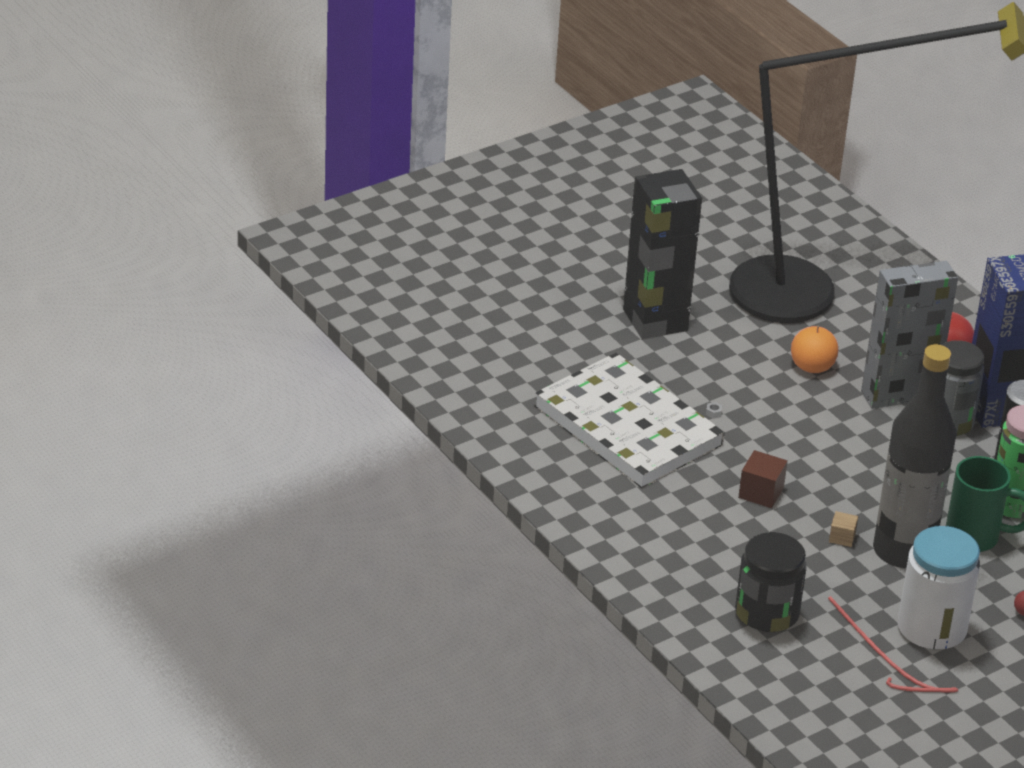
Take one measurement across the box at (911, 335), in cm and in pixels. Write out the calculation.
Physical size ≈ 10.1 cm
Opposite edges: (870, 329), (946, 340)
Apparent size = sqrt((946 - 870)^2 + (340 - 329)^2) = 77 px
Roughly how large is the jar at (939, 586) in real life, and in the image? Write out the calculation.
Physical size ≈ 14.6 cm
Opposite edges: (928, 648), (950, 527)
Apparent size = sqrt((950 - 928)^2 + (648 - 527)^2) = 123 px
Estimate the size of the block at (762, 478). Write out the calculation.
Physical size ≈ 6.0 cm
Opposite edges: (755, 502), (770, 455)
Apparent size = sqrt((770 - 755)^2 + (502 - 455)^2) = 49 px
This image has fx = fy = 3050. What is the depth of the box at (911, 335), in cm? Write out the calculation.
Distance from the camera = focal length * physical size / apparent size = 3050 * 10.1 / 77 = 400.1 cm
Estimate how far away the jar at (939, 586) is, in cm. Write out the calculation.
Distance from the camera = focal length * physical size / apparent size = 3050 * 14.6 / 123 = 362.0 cm
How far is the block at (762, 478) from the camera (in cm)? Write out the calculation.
Distance from the camera = focal length * physical size / apparent size = 3050 * 6.0 / 49 = 373.5 cm
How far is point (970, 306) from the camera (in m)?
4.113
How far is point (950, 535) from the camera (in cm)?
353.9
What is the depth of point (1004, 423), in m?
3.723
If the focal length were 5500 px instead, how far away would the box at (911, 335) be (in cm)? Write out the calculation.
Distance from the camera = focal length * physical size / apparent size = 5500 * 10.1 / 77 = 721.4 cm
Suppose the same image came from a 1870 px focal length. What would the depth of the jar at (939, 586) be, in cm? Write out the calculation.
Distance from the camera = focal length * physical size / apparent size = 1870 * 14.6 / 123 = 222.0 cm
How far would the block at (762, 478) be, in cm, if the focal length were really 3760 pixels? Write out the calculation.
Distance from the camera = focal length * physical size / apparent size = 3760 * 6.0 / 49 = 460.4 cm
